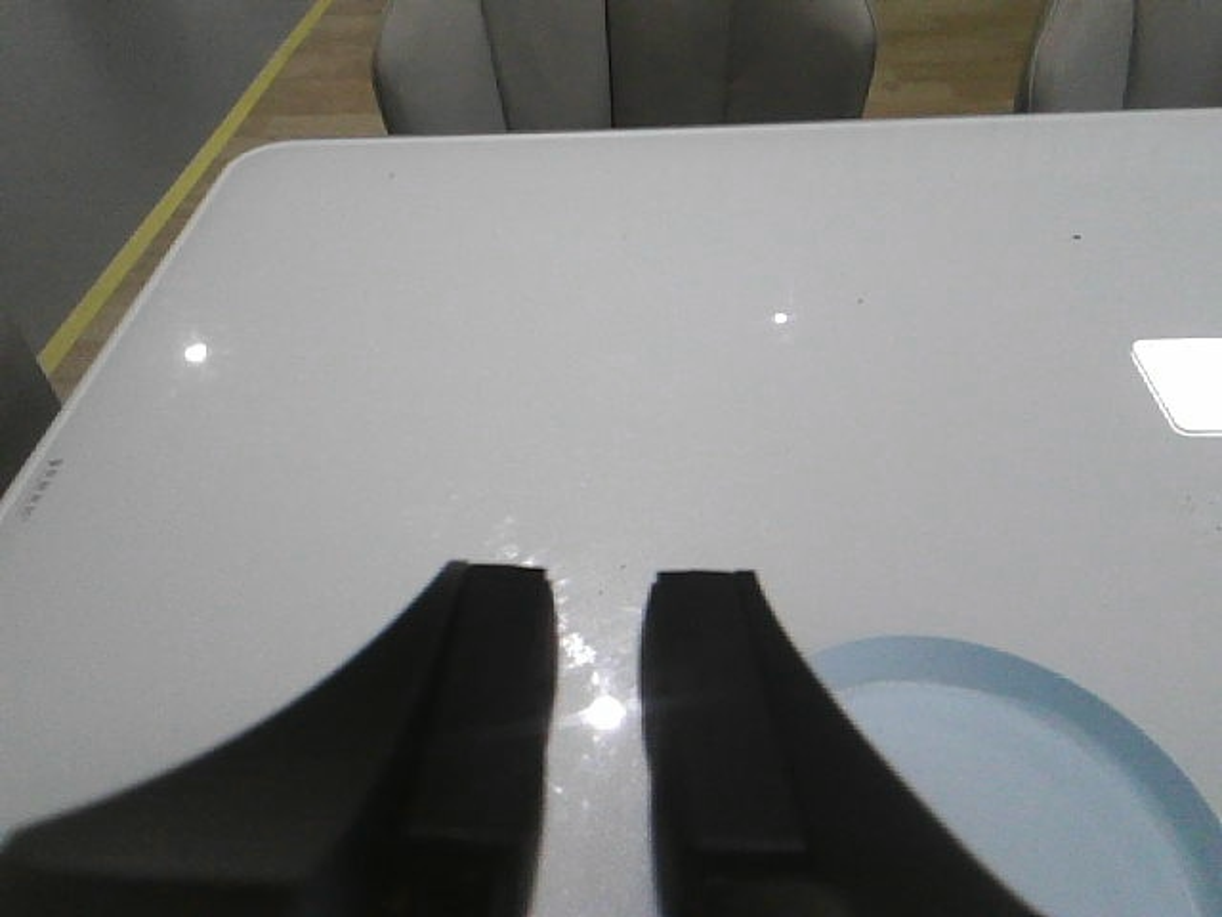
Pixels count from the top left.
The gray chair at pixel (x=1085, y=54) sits 0.836 m from the camera.
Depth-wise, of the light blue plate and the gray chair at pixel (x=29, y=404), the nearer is the light blue plate.
